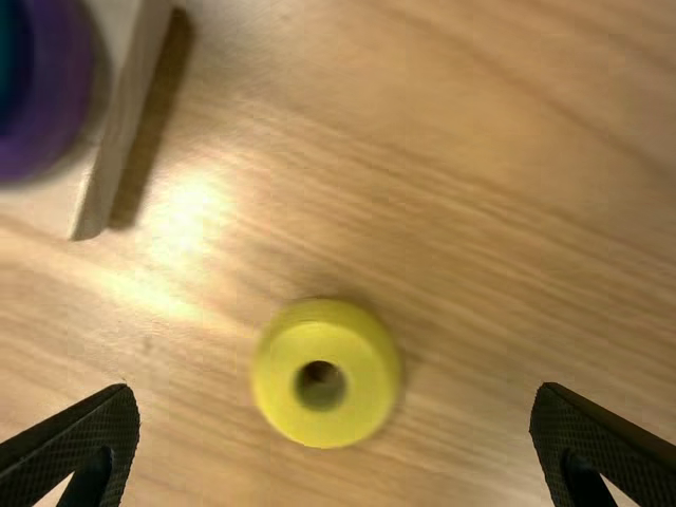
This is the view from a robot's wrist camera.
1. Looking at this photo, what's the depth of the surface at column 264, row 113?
13.5 centimeters
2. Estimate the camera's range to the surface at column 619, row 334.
13.6 centimeters
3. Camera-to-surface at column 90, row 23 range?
11.3 centimeters
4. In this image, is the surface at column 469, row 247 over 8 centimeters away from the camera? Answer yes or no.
yes
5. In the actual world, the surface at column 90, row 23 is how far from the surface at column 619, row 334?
18.9 centimeters
